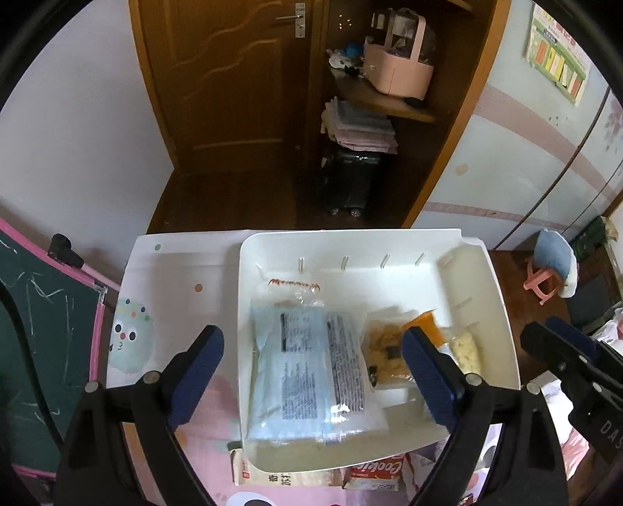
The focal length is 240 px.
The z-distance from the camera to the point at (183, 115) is 99.7 cm.
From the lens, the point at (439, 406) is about 6.5 cm away.
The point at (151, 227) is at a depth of 107.4 cm.
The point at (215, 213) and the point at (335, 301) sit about 110.4 cm from each other.
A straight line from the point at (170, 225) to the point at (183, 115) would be 63.1 cm long.
